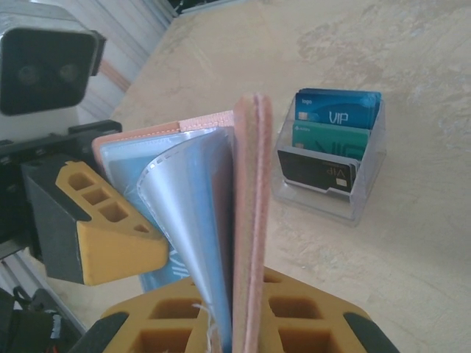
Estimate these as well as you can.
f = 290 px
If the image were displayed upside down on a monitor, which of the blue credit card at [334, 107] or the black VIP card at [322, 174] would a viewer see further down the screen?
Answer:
the blue credit card
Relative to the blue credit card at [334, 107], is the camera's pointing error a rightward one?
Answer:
no
